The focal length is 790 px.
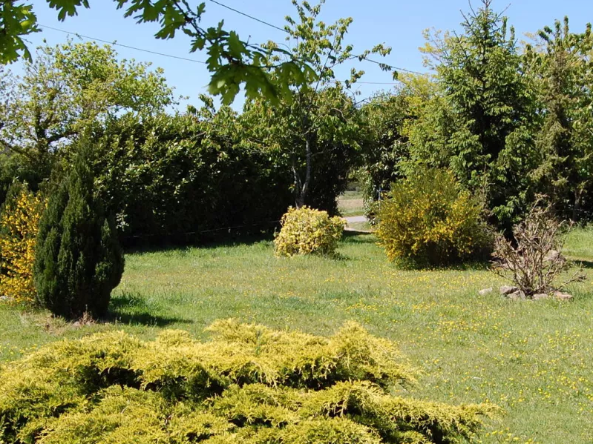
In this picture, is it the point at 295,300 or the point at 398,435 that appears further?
the point at 295,300

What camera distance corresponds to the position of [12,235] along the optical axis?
33.0 feet

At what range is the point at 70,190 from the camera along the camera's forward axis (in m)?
9.11

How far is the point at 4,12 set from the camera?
108 inches

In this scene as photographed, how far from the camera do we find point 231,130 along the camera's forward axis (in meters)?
21.6

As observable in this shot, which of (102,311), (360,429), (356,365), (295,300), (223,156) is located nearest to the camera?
(360,429)

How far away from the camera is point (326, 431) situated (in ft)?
12.8

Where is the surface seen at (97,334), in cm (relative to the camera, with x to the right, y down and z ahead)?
(-123, 70, 494)

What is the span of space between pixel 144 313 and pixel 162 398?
563 centimetres

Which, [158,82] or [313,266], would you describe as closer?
[313,266]

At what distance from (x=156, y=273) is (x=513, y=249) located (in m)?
6.52

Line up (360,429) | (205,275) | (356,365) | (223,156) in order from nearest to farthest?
(360,429), (356,365), (205,275), (223,156)

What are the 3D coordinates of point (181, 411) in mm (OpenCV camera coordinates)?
(-624, 1035, 4317)

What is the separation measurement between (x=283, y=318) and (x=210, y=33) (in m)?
7.55

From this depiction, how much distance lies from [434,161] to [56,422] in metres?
15.6

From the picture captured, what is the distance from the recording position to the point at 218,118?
21.8 meters

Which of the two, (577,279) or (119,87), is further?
(119,87)

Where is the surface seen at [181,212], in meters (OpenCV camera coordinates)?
(-2.92, -0.24, 20.32)

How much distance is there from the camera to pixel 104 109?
20.9 meters

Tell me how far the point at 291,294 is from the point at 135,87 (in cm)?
1233

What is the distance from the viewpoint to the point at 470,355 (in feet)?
27.3

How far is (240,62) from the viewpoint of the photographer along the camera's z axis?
2729 mm

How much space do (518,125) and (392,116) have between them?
1100 centimetres
